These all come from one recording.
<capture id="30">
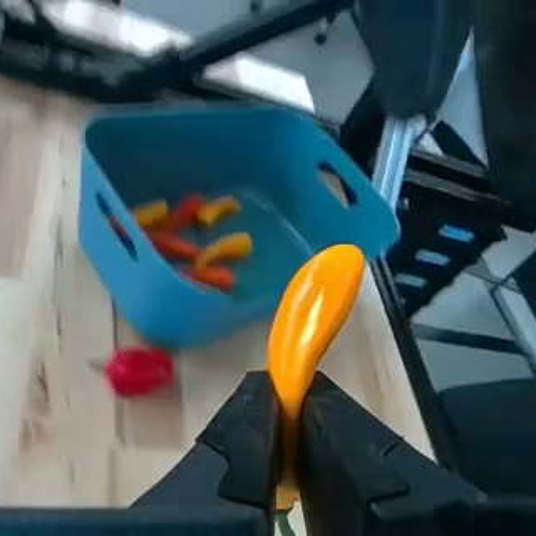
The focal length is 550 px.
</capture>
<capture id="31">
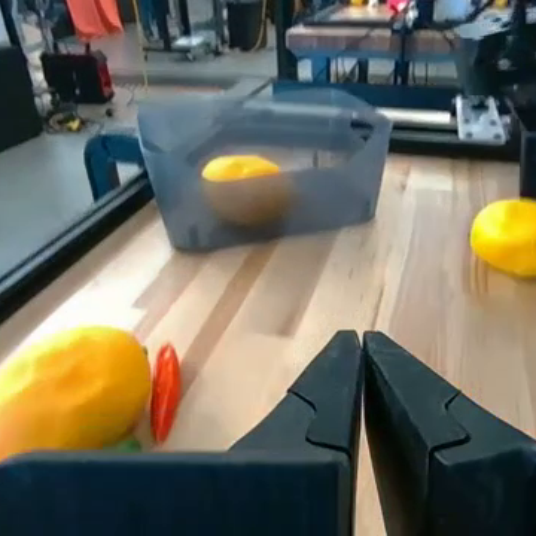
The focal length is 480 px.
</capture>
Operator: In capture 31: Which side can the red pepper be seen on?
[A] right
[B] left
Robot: [B]
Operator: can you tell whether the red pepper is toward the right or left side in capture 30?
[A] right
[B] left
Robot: [B]
